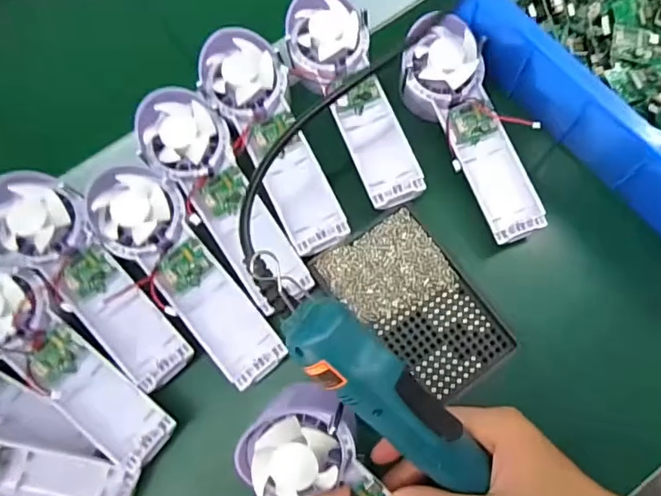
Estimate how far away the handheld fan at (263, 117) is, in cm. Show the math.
Edges: (216, 31), (339, 240)
True size ≈ 18.0 cm
Size in pixels = sqrt((339 - 216)^2 + (240 - 31)^2) = 243 px
Focal length ≈ 510 px
Distance = focal length * true size / size in pixels = 510 * 18.0 / 243 = 37.8 cm
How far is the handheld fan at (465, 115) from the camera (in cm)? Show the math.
Edges: (419, 18), (509, 243)
True size ≈ 18.3 cm
Size in pixels = sqrt((509 - 419)^2 + (243 - 18)^2) = 242 px
Distance = focal length * true size / size in pixels = 510 * 18.3 / 242 = 38.6 cm
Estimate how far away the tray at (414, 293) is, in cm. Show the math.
Edges: (352, 235), (478, 381)
True size ≈ 13.7 cm
Size in pixels = sqrt((478 - 352)^2 + (381 - 235)^2) = 193 px
Distance = focal length * true size / size in pixels = 510 * 13.7 / 193 = 36.2 cm
